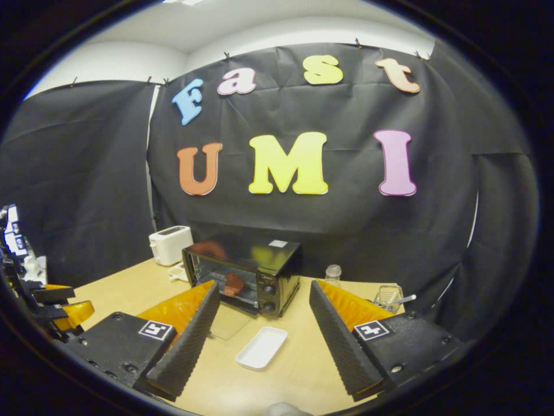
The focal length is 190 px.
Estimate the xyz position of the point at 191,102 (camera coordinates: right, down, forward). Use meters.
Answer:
(-0.485, -0.716, 0.850)

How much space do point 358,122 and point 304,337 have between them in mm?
885

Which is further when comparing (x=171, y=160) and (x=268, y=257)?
(x=171, y=160)

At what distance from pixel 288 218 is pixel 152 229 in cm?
88.1

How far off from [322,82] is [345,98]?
152mm

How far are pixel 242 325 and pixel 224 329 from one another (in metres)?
0.055

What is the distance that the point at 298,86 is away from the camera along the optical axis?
0.715 metres

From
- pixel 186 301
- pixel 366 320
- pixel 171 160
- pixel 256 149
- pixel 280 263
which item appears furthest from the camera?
pixel 171 160

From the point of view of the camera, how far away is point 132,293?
1.580 ft

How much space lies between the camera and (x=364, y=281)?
729 mm

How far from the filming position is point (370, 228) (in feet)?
2.298

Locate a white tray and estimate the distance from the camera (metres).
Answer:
[261, 348], 0.324 metres

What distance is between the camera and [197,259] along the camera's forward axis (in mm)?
551

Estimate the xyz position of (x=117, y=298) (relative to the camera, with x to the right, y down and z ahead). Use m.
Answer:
(-0.594, 0.387, 0.420)

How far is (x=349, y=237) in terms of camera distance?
733 millimetres

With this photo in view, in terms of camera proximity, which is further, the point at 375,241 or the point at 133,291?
the point at 375,241

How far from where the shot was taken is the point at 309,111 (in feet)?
2.381

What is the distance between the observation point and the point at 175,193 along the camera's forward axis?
988 mm
